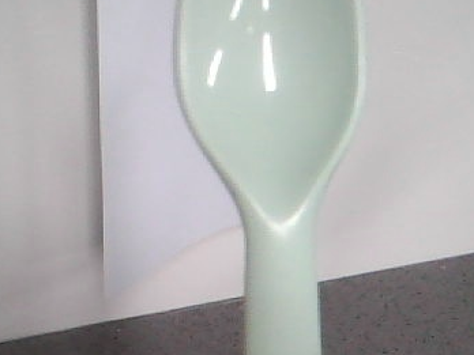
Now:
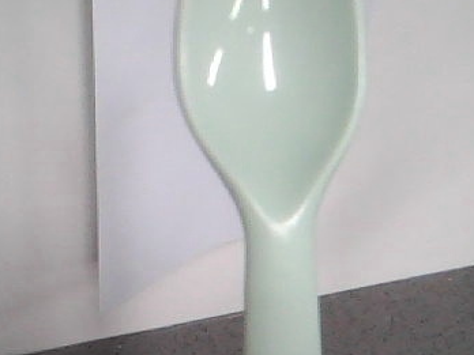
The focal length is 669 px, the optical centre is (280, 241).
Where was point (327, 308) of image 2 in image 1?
[323, 295]
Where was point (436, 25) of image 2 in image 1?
[427, 14]
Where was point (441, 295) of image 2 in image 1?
[435, 283]
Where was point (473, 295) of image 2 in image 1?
[466, 283]
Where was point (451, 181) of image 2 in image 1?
[443, 170]
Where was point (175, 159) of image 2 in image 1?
[171, 143]
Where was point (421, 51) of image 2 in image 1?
[412, 39]
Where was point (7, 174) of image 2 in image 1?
[9, 157]
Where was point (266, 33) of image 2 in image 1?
moved
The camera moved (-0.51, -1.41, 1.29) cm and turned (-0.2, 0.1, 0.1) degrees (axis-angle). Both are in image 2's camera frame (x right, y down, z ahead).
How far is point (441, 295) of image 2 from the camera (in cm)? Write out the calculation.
Match in image 1: (435, 283)
Lens distortion: small
Without the rotation = (435, 283) rotated by (0.2, -0.1, -0.1) degrees = (434, 280)
Disparity in y = 280 - 295 = -15 px
Pixels from centre = 280 - 241 = 39 px
Depth = (focal length * move down - pixels from centre * move ahead) / disparity = (669 * (-1.41) - 39 * 1.29) / (-15) = (-943.29 - 50.31) / (-15) = -993.6 / (-15) = 66.2 cm
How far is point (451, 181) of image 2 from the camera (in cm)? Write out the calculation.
Match in image 1: (443, 170)
Lens distortion: small
Without the rotation = (443, 170) rotated by (0.2, -0.1, -0.1) degrees = (442, 167)
Disparity in y = 167 - 181 = -14 px
Pixels from centre = 167 - 241 = -74 px
Depth = (focal length * move down - pixels from centre * move ahead) / disparity = (669 * (-1.41) - (-74) * 1.29) / (-14) = (-943.29 - (-95.46)) / (-14) = -847.83 / (-14) = 60.6 cm
